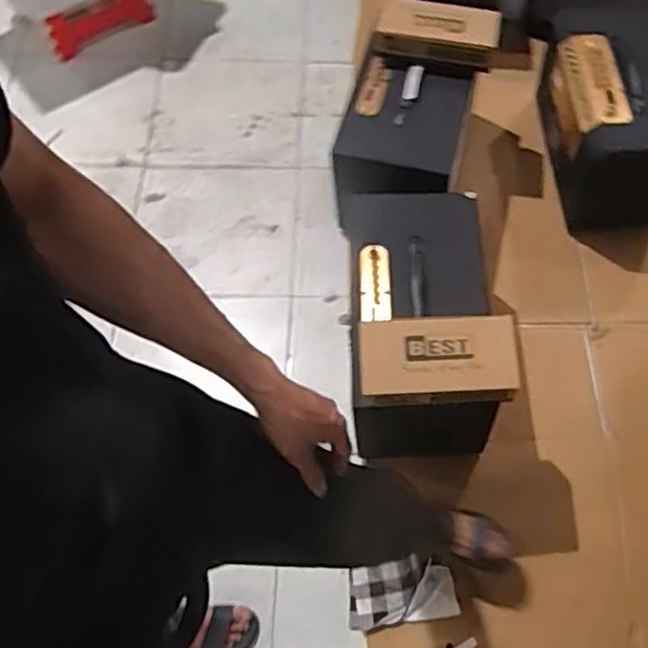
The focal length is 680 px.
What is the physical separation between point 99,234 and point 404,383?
0.729m

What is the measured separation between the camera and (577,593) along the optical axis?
3.915 feet

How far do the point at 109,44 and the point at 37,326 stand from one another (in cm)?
151.1

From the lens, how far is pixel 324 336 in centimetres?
156.1

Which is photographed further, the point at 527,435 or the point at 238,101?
the point at 238,101

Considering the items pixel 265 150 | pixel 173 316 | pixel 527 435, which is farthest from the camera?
pixel 265 150

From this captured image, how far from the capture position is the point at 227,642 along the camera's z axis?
1239 millimetres

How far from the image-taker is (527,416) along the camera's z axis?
145.2 cm

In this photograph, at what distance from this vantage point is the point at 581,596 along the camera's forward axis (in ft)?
3.900

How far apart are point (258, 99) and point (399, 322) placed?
964 millimetres

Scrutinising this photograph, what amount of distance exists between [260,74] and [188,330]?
155.5cm

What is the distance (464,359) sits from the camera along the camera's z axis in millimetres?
1136

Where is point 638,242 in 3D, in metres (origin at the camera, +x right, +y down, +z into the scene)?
(0.781, -0.197, 1.577)

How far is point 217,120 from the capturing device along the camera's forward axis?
1871mm

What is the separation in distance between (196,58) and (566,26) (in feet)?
3.300

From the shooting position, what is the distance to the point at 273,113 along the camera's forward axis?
184.6 centimetres

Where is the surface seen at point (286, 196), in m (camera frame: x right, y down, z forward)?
(-0.075, -0.305, 1.738)

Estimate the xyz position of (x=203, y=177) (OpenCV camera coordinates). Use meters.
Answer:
(-0.273, -0.347, 1.757)

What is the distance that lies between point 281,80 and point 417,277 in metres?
0.859

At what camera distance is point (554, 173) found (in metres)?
1.642

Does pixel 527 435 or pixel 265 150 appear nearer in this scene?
pixel 527 435

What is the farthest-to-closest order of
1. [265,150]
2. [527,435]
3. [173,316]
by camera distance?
[265,150] > [527,435] > [173,316]
